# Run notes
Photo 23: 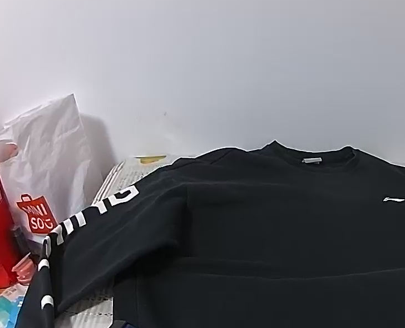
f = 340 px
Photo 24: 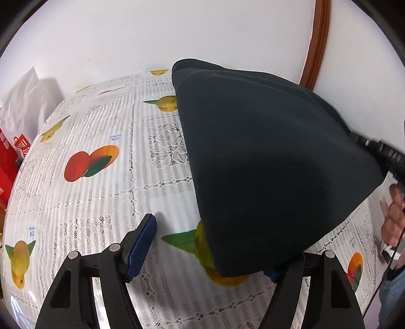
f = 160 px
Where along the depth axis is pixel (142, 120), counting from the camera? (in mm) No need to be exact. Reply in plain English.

Pixel (142, 120) has a depth from the camera of 222 mm.

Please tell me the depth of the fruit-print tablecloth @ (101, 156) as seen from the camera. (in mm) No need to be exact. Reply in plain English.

The distance between the lens and the fruit-print tablecloth @ (101, 156) is 170 mm.

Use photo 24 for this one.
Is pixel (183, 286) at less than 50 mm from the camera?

no

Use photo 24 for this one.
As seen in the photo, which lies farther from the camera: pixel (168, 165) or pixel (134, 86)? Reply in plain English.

Ranking pixel (168, 165) and pixel (134, 86) by depth, the farther comes out as pixel (134, 86).

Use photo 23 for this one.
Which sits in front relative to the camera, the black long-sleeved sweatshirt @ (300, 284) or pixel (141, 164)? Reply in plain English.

For the black long-sleeved sweatshirt @ (300, 284) versus pixel (141, 164), closer to the camera is the black long-sleeved sweatshirt @ (300, 284).

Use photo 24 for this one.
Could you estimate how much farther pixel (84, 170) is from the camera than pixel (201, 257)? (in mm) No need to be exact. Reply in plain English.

From the camera, pixel (84, 170) is more distant than pixel (201, 257) by 45 mm.

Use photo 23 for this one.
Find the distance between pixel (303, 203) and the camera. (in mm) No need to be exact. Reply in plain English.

Pixel (303, 203) is at a depth of 538 mm.

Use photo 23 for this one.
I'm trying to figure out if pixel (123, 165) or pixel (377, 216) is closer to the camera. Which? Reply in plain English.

Comparing how far pixel (123, 165) and pixel (377, 216) are from the camera, the nearer is pixel (377, 216).

